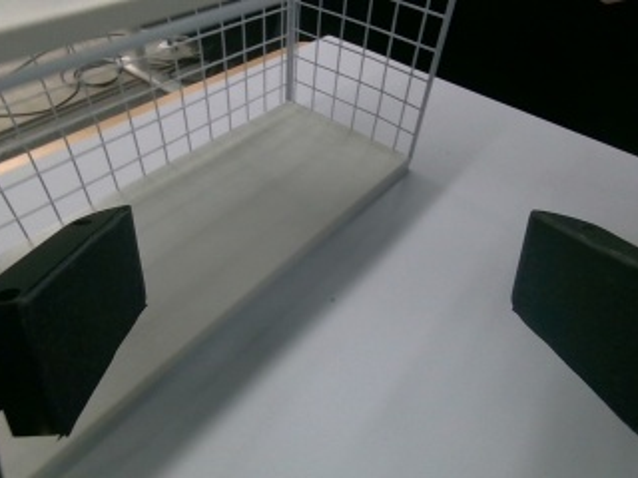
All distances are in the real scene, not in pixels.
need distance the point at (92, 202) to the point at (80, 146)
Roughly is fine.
roughly 9 centimeters

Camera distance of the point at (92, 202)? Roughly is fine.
About 35 centimeters from the camera.

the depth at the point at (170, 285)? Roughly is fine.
Roughly 29 centimeters from the viewpoint.

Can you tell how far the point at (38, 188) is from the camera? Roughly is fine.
The camera is 36 centimeters from the point at (38, 188).

